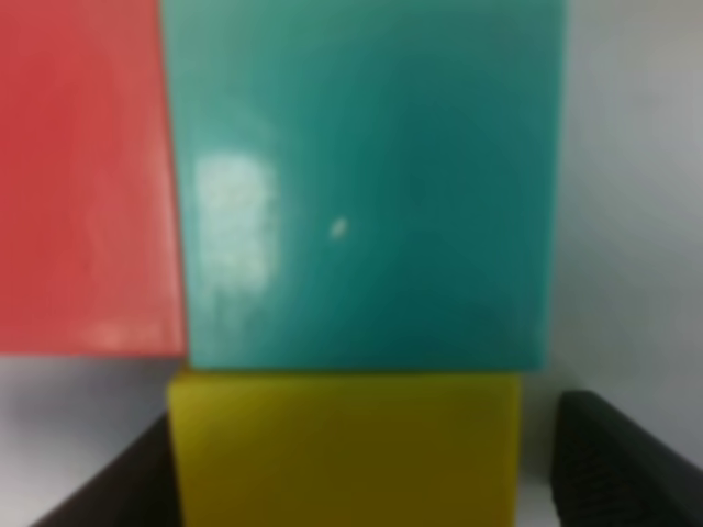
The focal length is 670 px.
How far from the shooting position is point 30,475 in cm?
11.4

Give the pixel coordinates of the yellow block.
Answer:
[346, 450]

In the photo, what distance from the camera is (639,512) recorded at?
3.55 inches

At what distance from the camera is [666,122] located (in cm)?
9.6

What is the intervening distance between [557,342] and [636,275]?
0.016 metres

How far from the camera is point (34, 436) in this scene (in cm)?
11.3

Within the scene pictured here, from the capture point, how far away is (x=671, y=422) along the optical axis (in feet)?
0.362

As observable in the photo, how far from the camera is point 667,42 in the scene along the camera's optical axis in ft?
0.307

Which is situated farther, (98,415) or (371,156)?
(98,415)

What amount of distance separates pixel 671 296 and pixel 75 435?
0.325 ft

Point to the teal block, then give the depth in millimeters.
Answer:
(367, 182), 83 millimeters

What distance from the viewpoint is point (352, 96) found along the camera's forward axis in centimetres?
8.0

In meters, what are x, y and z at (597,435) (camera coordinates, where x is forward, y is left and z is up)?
(0.101, -0.037, -0.026)

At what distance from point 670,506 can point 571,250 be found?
0.038m

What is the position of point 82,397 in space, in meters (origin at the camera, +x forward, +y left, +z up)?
(0.112, 0.045, -0.022)

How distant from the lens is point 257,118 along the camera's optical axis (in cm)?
8.0

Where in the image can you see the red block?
(88, 175)

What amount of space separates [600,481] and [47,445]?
0.089 meters

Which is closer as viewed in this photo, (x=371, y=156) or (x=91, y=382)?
(x=371, y=156)
